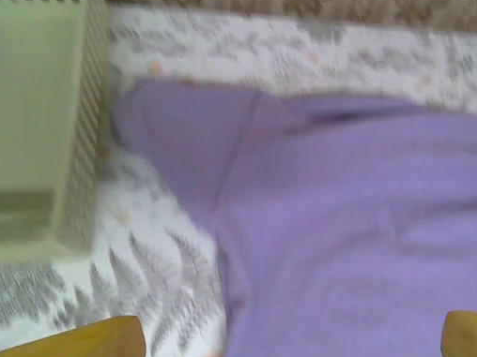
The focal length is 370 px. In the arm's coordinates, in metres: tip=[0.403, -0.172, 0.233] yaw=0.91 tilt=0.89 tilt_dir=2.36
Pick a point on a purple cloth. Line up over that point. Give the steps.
Purple cloth: pixel (364, 216)
Where the gripper would land: (252, 352)
Gap right in the image ≈ 0.102 m
Gap up in the image ≈ 0.117 m
Image right, in the arm's axes = (cos(yaw), sin(yaw)) = (cos(0.91), sin(0.91)) = (0.614, 0.790)
Image up, in the arm's axes = (-sin(yaw), cos(yaw)) = (-0.790, 0.614)
Move = gap right · image right + gap up · image up = 0.102 · (0.614, 0.790) + 0.117 · (-0.790, 0.614) = (-0.030, 0.152) m
Target = tip + move = (0.403, -0.172) + (-0.030, 0.152) = (0.373, -0.020) m
Length of the move = √((-0.030)² + 0.152²) = 0.155 m
Already lined up (within 0.02 m)? 0.155 ≥ 0.02, so no
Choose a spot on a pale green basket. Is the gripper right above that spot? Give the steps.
Pale green basket: pixel (45, 20)
Where the gripper would land: (252, 352)
Gap right in the image ≈ -0.222 m
Gap up in the image ≈ 0.315 m
Image right, in the arm's axes = (cos(yaw), sin(yaw)) = (cos(0.91), sin(0.91)) = (0.614, 0.790)
Image up, in the arm's axes = (-sin(yaw), cos(yaw)) = (-0.790, 0.614)
Move = gap right · image right + gap up · image up = -0.222 · (0.614, 0.790) + 0.315 · (-0.790, 0.614) = (-0.385, 0.018) m
Target = tip + move = (0.403, -0.172) + (-0.385, 0.018) = (0.018, -0.154) m
Length of the move = √((-0.385)² + 0.018²) = 0.385 m
Lined up (within 0.02 m)? 0.385 ≥ 0.02, so no
